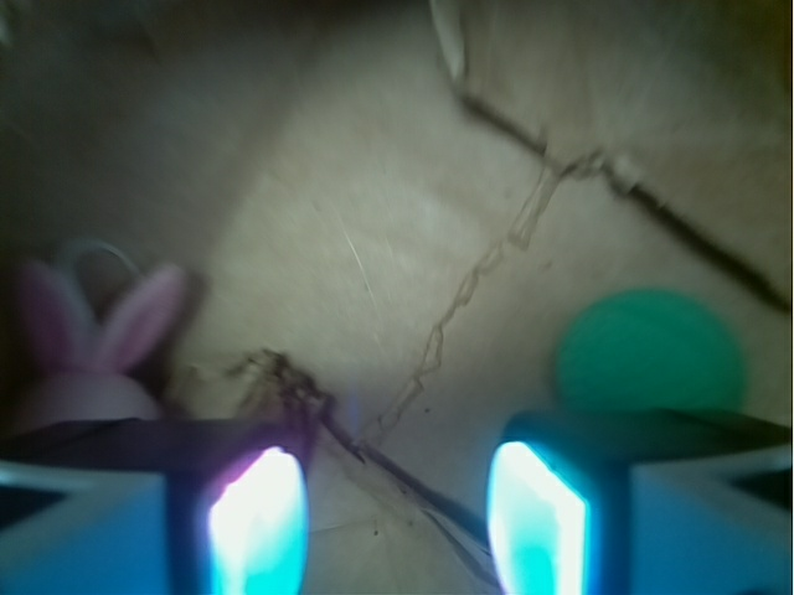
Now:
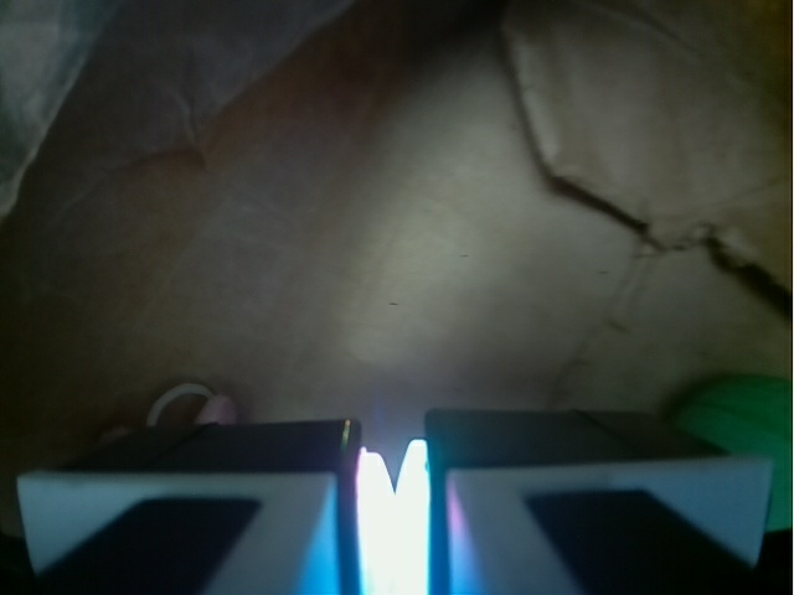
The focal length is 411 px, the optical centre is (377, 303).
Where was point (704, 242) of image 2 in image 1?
[602, 171]
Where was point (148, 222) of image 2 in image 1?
[98, 91]
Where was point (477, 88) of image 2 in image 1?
[411, 24]
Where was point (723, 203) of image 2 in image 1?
[625, 139]
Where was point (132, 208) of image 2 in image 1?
[85, 75]
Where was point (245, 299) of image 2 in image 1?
[182, 185]
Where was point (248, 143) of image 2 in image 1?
[196, 41]
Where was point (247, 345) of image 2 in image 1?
[181, 230]
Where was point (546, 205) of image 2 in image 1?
[462, 129]
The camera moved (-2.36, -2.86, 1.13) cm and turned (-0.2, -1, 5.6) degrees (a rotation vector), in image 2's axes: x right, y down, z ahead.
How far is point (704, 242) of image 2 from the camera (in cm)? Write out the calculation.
In image 1: (602, 171)
Lens distortion: too large to triangulate
Estimated depth ≈ 10.3 cm
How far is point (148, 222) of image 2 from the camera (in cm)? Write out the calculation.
In image 1: (98, 91)
Lens distortion: too large to triangulate
Estimated depth ≈ 8.3 cm
